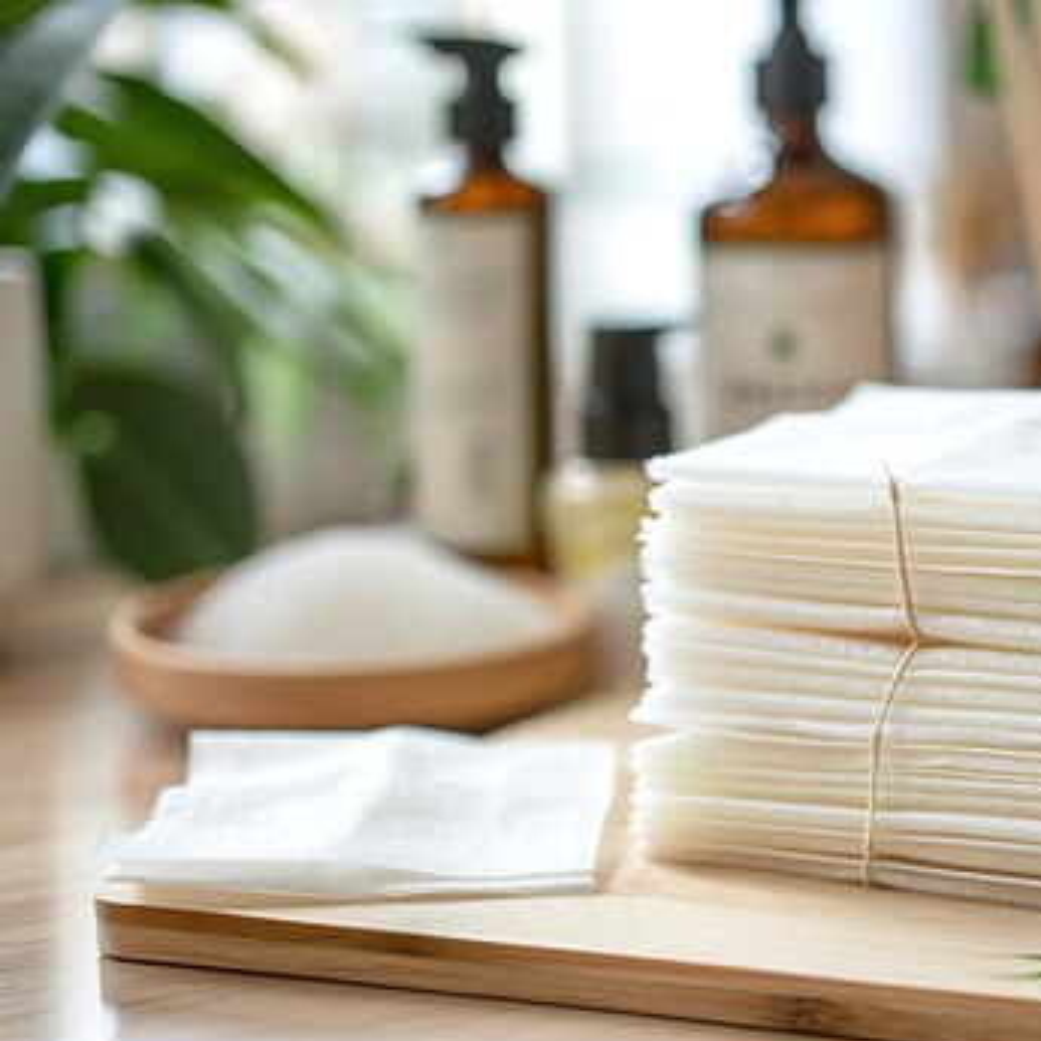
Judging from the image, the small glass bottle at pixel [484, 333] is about 16.2 centimetres long.
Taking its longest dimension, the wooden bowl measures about 12.7 centimetres.
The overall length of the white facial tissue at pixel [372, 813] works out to 11.5 centimetres.
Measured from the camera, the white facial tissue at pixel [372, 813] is 86.6 centimetres away.
